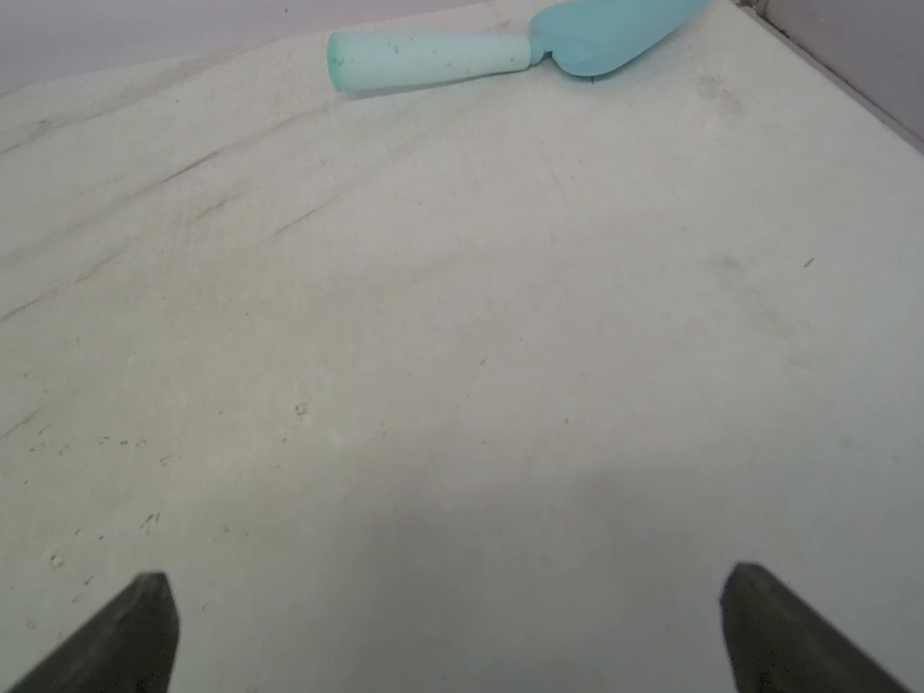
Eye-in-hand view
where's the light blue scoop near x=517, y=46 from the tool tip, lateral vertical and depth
right: 3.7 cm, up: 5.3 cm, forward: 25.3 cm
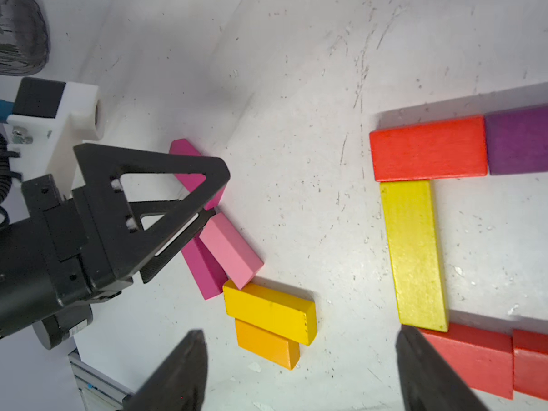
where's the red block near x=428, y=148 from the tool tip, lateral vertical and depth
right: 7.0 cm, up: 2.3 cm, forward: 9.3 cm
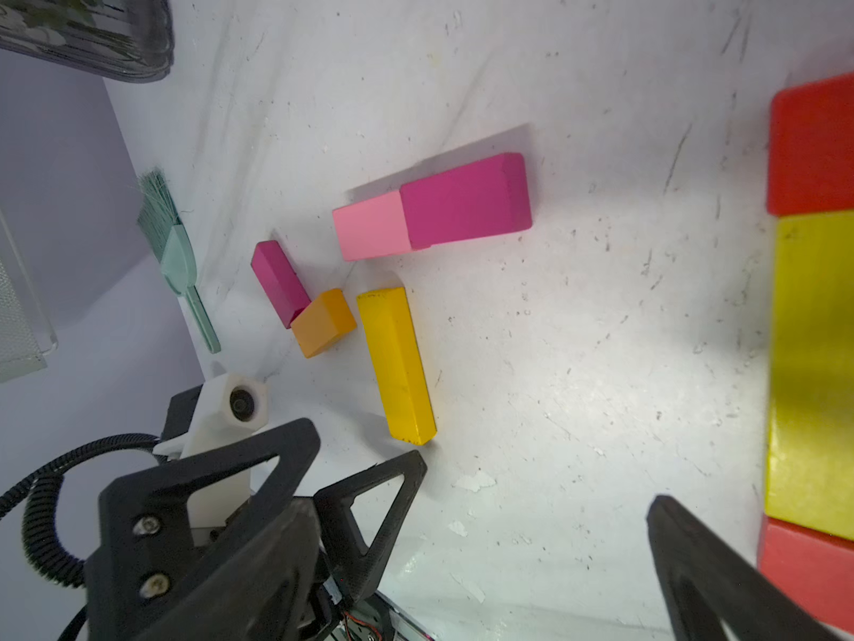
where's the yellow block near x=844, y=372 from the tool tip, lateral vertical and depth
right: 9.8 cm, up: 3.2 cm, forward: 1.8 cm
